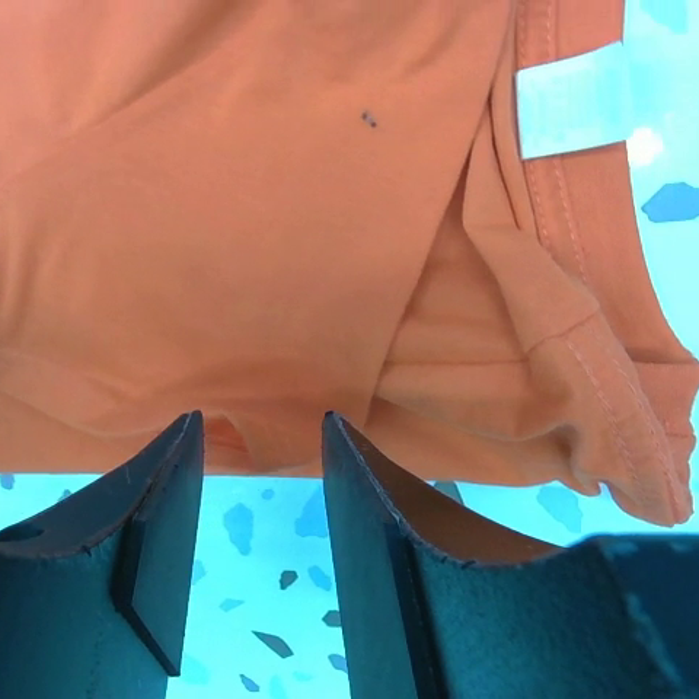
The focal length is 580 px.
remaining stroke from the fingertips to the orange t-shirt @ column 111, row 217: 95 mm
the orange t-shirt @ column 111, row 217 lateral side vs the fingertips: left
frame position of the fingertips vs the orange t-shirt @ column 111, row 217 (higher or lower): lower
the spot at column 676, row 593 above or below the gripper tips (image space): below
